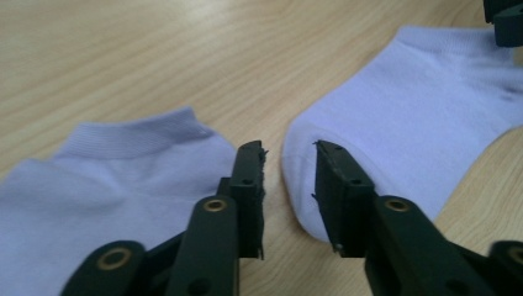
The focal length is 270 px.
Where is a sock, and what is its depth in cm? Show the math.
Location: (418, 114)
Opposite edges: (354, 76), (451, 191)
Size in pixels = √((451 − 354)² + (191 − 76)²) = 150 px
Real size ≈ 8.4 cm
Depth = focal length × real size ÷ size in pixels = 270 × 8.4 ÷ 150 = 15.1 cm
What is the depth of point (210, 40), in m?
0.171
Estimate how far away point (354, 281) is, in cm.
11.6
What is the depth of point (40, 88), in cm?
14.4
